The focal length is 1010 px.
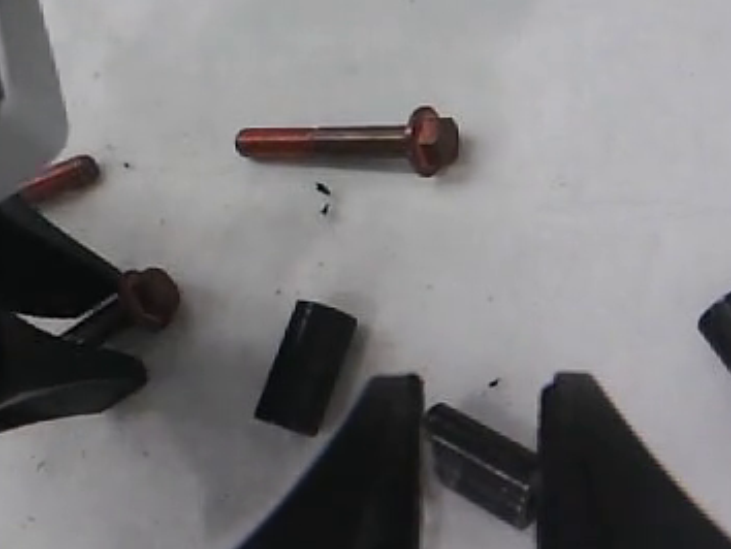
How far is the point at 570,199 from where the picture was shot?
10.64 inches

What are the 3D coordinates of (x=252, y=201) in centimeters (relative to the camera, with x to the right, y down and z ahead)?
(-3.4, -2.3, 31.3)

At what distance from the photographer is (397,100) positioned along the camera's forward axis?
0.303 meters

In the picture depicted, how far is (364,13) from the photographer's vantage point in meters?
0.317

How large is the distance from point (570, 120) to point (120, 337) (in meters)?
0.150

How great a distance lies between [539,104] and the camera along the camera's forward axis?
0.925ft

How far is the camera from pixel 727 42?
26.4cm

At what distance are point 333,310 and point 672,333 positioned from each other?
0.089 metres

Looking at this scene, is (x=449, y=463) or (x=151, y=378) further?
(x=151, y=378)

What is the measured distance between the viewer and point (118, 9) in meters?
0.361

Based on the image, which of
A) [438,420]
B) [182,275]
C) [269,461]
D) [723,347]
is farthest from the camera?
[182,275]

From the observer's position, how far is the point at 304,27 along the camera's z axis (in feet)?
1.067

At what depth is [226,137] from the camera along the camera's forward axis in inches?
12.80

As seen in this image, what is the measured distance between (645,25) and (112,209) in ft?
0.580

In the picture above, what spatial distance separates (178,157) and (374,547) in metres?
0.262

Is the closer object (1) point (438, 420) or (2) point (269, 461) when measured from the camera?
(1) point (438, 420)

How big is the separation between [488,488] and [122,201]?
0.516 ft

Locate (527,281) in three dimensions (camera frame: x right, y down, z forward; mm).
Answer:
(43, 2, 269)

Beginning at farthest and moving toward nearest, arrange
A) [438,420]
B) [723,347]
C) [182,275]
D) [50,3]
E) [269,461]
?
[50,3] > [182,275] > [269,461] > [438,420] > [723,347]

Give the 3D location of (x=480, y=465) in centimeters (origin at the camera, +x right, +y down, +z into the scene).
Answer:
(2.8, 4.6, 24.7)

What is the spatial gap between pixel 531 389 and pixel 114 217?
150 mm

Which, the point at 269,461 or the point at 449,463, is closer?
the point at 449,463

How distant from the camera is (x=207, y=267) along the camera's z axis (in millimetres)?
313
